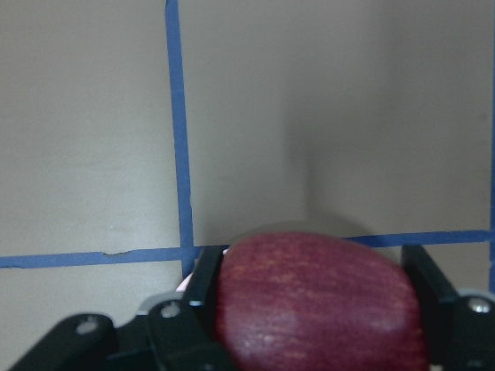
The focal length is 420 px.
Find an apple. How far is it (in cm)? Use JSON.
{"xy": [314, 305], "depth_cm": 13.8}
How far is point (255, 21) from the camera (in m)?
0.300
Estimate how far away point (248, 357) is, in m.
0.132
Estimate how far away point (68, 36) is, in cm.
29.5
